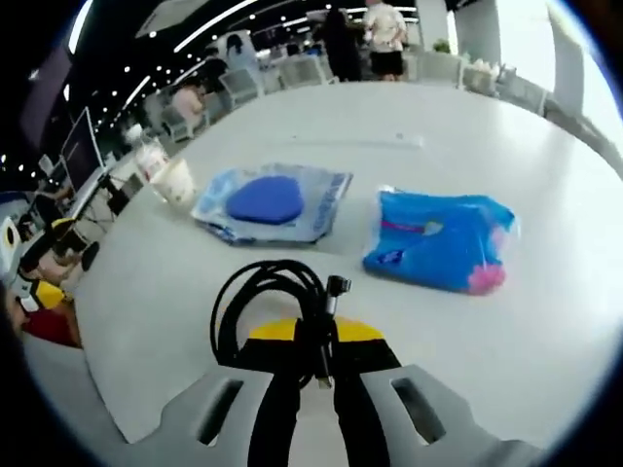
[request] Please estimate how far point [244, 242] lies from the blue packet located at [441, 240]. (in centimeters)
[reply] 19
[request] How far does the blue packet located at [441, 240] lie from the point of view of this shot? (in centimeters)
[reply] 14
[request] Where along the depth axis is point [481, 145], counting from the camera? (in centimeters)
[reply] 26
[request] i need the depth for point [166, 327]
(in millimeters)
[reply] 163
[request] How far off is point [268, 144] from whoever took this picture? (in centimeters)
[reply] 39
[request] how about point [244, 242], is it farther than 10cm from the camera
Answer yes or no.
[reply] yes
